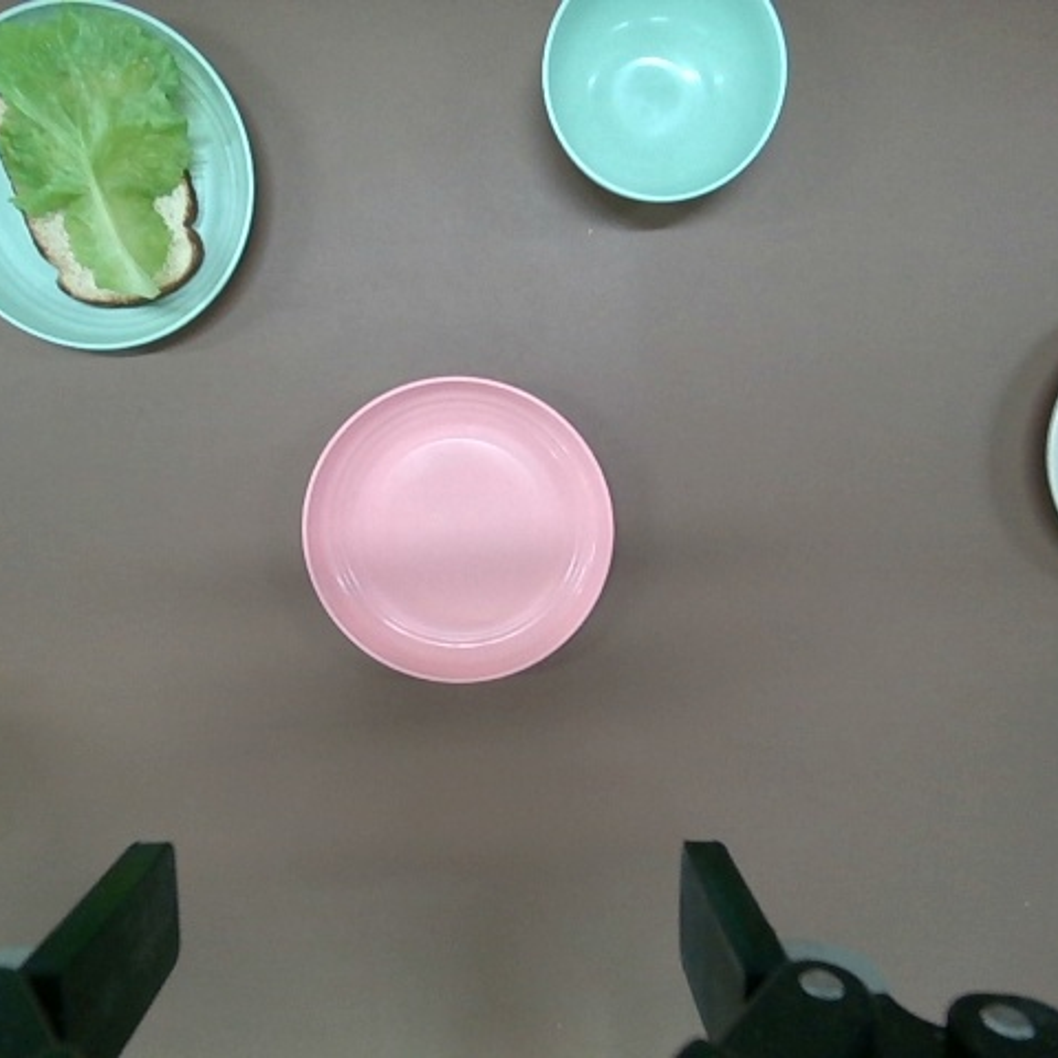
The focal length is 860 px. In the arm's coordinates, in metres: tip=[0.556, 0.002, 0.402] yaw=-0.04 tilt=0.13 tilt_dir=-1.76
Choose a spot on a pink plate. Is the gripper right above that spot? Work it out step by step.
Pink plate: pixel (457, 516)
Going straight down, the gripper lands at: (481, 502)
Offset right in the picture ≈ -0.016 m
Offset up in the picture ≈ -0.009 m
Picture right, in the arm's axes = (cos(yaw), sin(yaw)) = (cos(-0.04), sin(-0.04)) = (0.999, -0.040)
Picture up, in the arm's axes = (-sin(yaw), cos(yaw)) = (0.040, 0.999)
Move = offset right · picture right + offset up · picture up = -0.016 · (0.999, -0.040) + (-0.009) · (0.040, 0.999) = (-0.016, -0.008) m
Target = tip + move = (0.556, 0.002) + (-0.016, -0.008) = (0.540, -0.006) m
Length of the move = √((-0.016)² + (-0.008)²) = 0.018 m
Lined up (within 0.02 m)? 0.018 < 0.02, so yes
